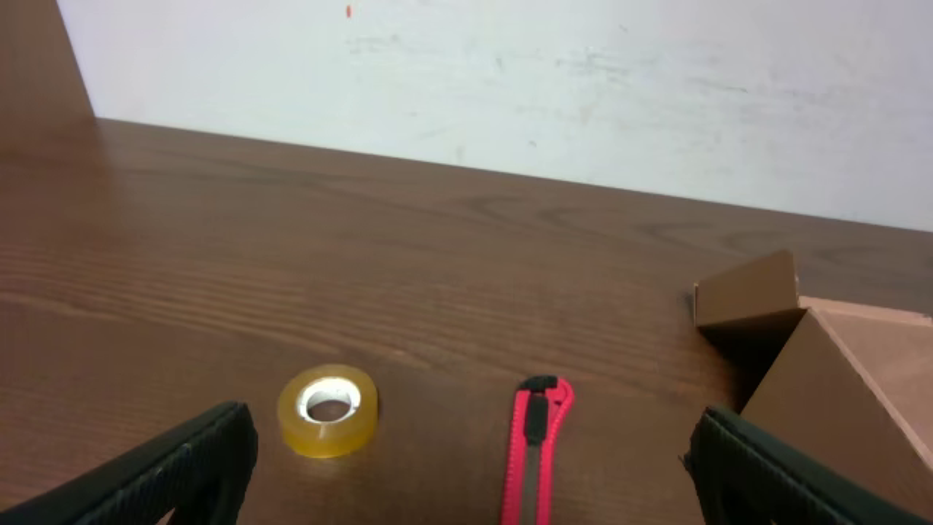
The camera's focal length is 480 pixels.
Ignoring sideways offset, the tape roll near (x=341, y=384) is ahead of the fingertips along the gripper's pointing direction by 155 mm.
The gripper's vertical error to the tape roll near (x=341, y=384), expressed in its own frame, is 121 mm down.
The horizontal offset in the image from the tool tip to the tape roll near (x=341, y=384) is 78 mm left.
